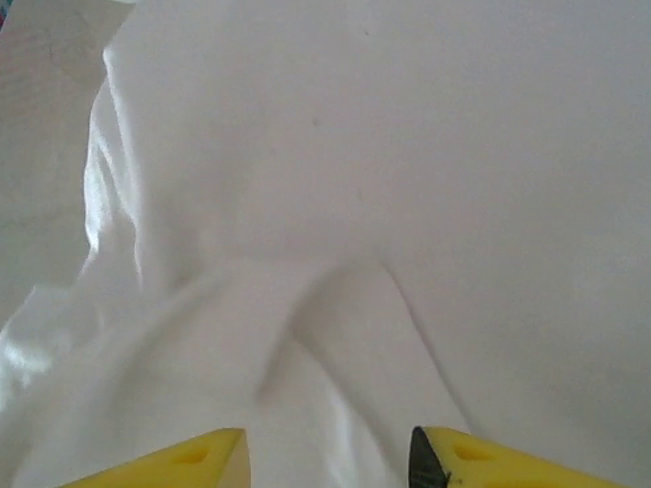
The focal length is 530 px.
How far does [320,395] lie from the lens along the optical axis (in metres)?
0.153

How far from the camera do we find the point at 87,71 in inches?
10.52

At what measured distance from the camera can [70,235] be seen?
0.832 feet

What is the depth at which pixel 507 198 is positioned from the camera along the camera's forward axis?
12.9cm

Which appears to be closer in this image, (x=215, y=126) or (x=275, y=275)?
(x=275, y=275)

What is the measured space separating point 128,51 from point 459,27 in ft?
0.544

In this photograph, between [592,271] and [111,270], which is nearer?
[592,271]

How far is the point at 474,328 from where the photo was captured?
12.9 cm

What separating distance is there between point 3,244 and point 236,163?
0.189 m

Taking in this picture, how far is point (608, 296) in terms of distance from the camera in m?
0.113

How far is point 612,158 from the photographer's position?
11.7 cm

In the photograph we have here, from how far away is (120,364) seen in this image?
21.1 cm

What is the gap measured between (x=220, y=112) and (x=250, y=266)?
0.063m

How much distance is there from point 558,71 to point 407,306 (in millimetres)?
69

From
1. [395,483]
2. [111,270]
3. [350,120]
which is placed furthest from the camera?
[111,270]

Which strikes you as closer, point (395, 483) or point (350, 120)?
point (395, 483)

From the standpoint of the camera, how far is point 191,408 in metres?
0.184

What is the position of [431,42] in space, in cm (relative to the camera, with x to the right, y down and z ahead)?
(3.0, -5.7, 14.9)

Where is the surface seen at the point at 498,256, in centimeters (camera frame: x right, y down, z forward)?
(4.2, 0.3, 12.8)

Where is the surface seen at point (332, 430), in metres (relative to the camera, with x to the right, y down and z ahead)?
(0.002, 0.053, 0.149)

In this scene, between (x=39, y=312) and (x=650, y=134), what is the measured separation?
263mm

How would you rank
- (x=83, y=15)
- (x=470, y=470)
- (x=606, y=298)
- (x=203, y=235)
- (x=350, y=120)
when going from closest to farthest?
(x=470, y=470) → (x=606, y=298) → (x=350, y=120) → (x=203, y=235) → (x=83, y=15)

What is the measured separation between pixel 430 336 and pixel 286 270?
5.4 centimetres
